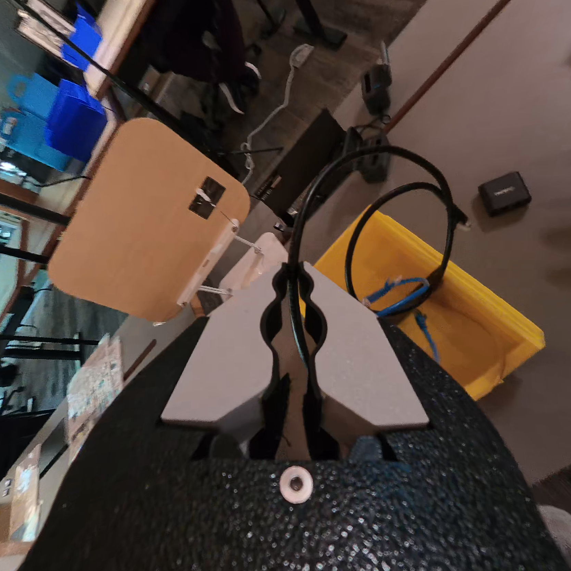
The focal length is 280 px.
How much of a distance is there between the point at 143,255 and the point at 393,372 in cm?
54.4

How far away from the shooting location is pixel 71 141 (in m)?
1.45

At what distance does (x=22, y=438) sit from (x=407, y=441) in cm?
214.4

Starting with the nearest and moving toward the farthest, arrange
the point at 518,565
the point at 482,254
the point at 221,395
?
1. the point at 518,565
2. the point at 221,395
3. the point at 482,254

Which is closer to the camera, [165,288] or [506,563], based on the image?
[506,563]

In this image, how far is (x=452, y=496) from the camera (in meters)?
0.05

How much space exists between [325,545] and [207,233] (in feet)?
1.80

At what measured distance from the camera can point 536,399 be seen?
35.0cm

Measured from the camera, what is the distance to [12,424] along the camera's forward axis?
58.12 inches

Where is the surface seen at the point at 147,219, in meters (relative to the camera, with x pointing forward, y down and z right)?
(0.499, -0.117, -0.242)

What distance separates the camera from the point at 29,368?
3736 millimetres

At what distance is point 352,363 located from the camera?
0.254 feet

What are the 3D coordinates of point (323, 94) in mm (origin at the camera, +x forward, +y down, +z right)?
(1693, -1154, 232)

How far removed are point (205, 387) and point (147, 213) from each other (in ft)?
1.64

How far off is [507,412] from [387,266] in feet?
0.91

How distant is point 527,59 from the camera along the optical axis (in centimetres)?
46.3

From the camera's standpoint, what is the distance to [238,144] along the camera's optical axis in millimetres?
2088

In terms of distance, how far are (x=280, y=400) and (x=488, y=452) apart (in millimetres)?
554

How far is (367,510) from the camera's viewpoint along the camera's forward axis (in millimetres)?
45

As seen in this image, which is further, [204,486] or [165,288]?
[165,288]

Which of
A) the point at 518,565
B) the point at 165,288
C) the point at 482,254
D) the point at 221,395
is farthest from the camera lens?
the point at 165,288

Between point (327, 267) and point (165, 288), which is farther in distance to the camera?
point (165, 288)

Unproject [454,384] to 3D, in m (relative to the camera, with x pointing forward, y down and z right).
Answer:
(0.071, 0.026, 0.045)
